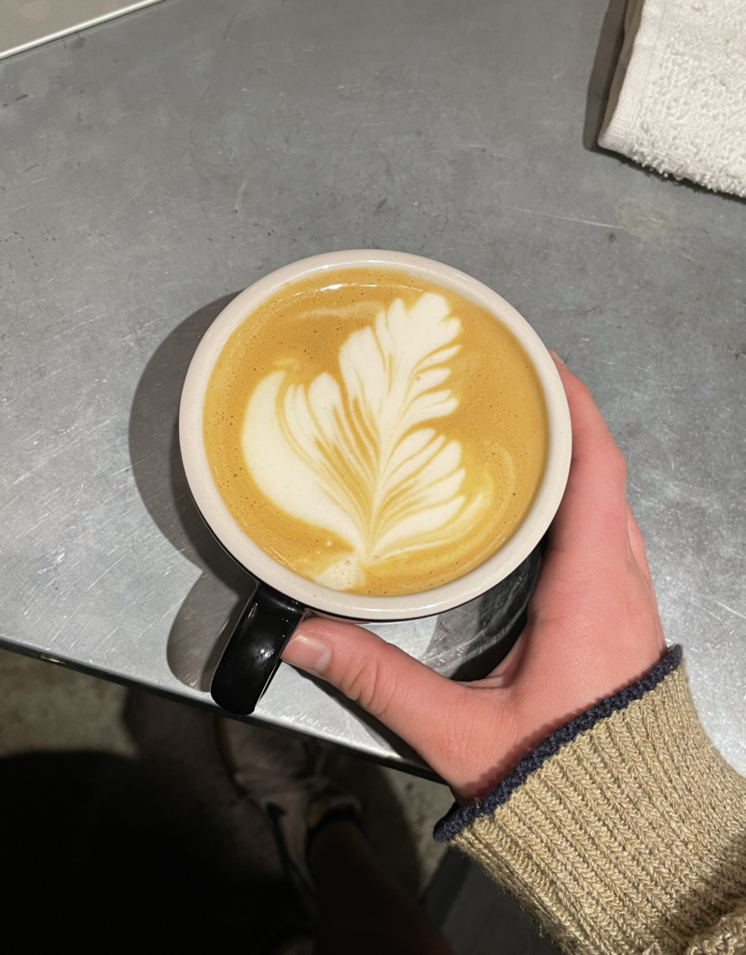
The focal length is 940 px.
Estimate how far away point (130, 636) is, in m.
0.28
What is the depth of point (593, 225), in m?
0.32
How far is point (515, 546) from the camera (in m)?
0.23
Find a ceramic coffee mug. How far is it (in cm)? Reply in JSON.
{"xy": [297, 589], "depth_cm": 22.3}
